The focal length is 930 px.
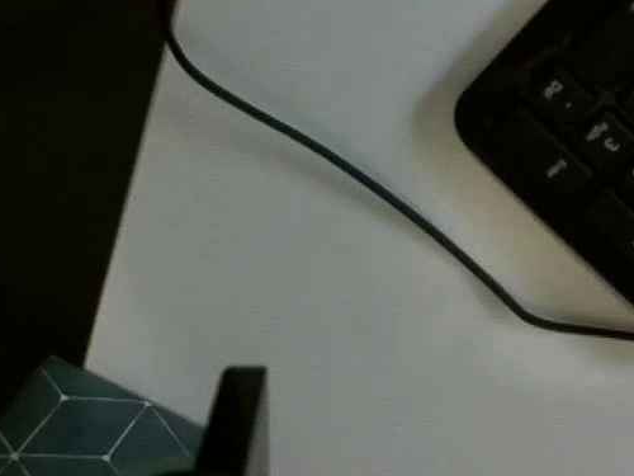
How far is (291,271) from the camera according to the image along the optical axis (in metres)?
0.41

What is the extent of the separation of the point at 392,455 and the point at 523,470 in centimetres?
6.4

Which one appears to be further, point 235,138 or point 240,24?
point 235,138

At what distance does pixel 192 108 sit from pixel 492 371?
0.542 feet

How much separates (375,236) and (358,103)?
5.8 centimetres

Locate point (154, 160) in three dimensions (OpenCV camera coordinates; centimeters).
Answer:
(-7.0, -3.3, 40.4)

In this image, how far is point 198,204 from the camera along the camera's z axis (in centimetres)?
40.7

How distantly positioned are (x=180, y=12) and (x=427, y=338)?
16.5cm

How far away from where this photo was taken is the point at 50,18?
2.956ft

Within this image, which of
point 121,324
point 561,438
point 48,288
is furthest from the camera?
point 48,288

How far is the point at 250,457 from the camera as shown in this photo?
12.8 cm

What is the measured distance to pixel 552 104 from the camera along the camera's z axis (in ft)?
0.99

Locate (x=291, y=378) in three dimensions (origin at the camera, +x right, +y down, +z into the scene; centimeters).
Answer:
(-1.2, 6.8, 44.3)

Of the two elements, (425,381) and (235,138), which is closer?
(235,138)

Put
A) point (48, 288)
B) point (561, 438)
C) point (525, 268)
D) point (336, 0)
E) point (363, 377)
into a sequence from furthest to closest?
point (48, 288) > point (363, 377) > point (561, 438) > point (525, 268) > point (336, 0)

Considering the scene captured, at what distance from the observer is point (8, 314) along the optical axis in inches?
26.57

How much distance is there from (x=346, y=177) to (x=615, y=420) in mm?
149

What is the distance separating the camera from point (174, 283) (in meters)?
0.44

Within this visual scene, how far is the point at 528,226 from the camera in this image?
347 millimetres

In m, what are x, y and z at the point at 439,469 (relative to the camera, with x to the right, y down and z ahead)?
(0.058, 0.111, 0.437)

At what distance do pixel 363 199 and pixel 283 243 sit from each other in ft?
0.15

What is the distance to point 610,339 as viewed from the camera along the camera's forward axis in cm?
35.8

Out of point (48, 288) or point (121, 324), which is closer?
point (121, 324)
